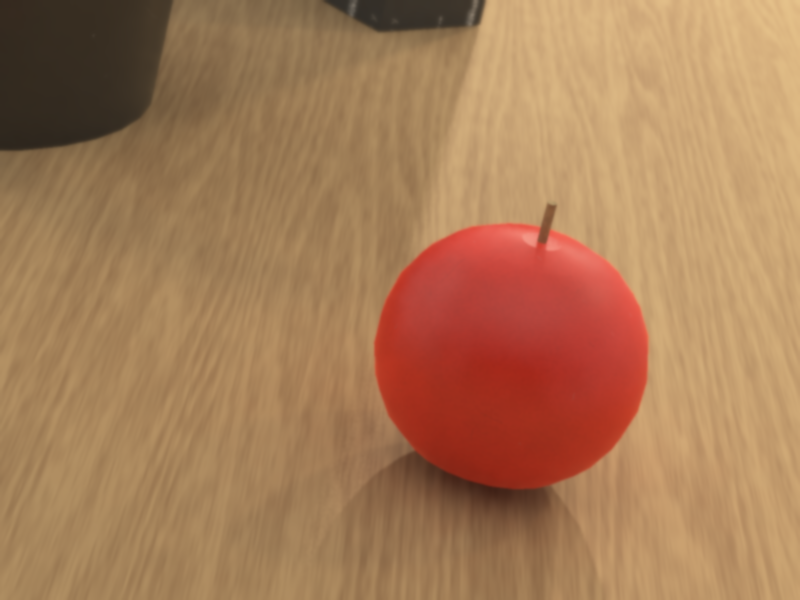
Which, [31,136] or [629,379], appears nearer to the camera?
[629,379]

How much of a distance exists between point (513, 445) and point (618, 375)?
1.17 inches

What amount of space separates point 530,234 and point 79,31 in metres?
0.193

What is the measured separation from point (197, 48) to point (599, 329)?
1.028ft

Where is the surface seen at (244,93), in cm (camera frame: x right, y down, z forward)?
(-5.3, -7.1, 75.1)

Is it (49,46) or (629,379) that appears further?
(49,46)

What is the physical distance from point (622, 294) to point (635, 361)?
0.054 feet

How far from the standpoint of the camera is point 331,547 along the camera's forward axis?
0.495 m

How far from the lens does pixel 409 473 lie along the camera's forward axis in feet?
1.754

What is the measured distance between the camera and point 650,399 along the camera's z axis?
603 mm

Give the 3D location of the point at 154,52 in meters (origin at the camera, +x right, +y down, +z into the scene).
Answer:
(-0.078, -0.079, 0.700)

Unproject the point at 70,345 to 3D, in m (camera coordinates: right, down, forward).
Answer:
(-0.083, 0.012, 0.556)

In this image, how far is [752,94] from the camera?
0.881 metres

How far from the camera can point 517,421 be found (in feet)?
1.656

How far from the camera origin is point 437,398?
0.509 metres

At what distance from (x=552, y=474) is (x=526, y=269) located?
0.050m

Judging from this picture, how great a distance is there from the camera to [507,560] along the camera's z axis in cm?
50.7

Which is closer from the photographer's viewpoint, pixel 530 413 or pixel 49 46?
pixel 530 413

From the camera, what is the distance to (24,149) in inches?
26.11

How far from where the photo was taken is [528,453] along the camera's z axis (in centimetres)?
51.1

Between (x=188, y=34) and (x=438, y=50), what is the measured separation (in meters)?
0.103
